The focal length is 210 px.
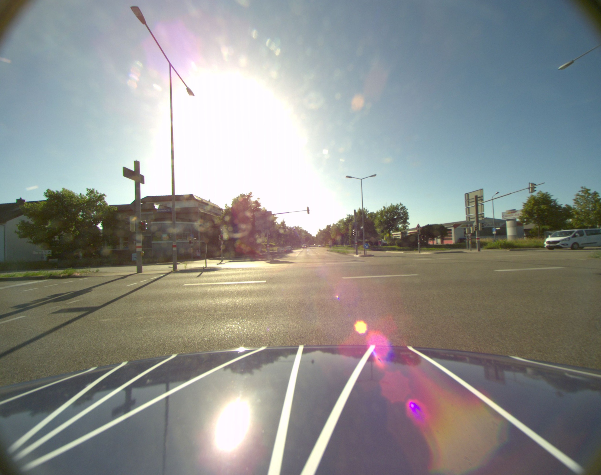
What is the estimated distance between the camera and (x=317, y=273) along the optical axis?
1059 centimetres

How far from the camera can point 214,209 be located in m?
50.9

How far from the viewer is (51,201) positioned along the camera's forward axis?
2922cm

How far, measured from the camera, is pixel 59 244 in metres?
28.4

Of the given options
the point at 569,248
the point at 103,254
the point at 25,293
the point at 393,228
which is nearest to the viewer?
the point at 25,293

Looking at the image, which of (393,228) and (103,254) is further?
(393,228)

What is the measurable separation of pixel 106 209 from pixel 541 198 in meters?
67.0

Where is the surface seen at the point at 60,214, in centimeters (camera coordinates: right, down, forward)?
(-3119, -332, 2725)

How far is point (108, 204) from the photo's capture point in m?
32.5

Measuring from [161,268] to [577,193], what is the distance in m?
60.4

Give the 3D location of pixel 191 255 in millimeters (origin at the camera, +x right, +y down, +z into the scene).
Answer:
(-16364, 2386, 31416)

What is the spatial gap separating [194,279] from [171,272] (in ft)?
14.5

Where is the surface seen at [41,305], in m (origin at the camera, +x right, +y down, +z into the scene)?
(-7.63, 1.93, 6.19)

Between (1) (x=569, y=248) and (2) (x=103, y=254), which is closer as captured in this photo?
(1) (x=569, y=248)

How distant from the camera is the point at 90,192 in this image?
3064 cm

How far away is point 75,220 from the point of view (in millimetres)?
29014

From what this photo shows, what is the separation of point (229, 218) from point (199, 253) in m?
14.4

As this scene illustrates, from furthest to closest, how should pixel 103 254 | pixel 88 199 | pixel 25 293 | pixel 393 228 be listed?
pixel 393 228 > pixel 103 254 > pixel 88 199 > pixel 25 293

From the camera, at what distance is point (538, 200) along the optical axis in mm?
33123

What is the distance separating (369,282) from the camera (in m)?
8.07

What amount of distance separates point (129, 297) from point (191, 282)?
2312mm

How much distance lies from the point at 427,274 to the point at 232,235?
123ft

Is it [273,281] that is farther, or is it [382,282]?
[273,281]
